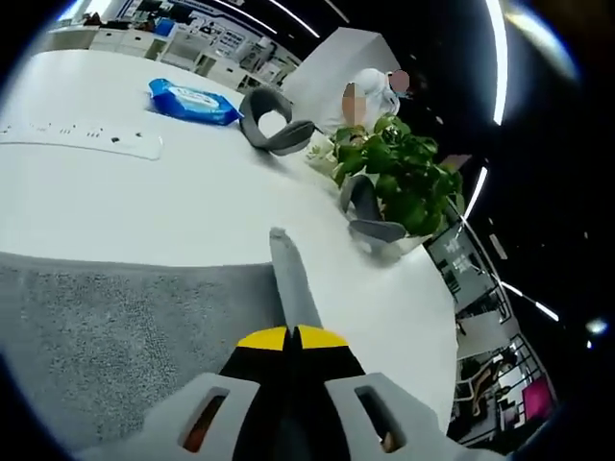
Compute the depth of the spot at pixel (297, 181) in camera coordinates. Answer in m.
0.374 meters
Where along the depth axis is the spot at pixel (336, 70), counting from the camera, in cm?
225.1 centimeters
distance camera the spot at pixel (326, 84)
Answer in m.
2.330 meters
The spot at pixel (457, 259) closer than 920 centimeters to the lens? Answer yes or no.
Yes
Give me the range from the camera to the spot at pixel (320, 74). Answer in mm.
2412 millimeters
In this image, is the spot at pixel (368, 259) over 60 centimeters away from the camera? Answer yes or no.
No
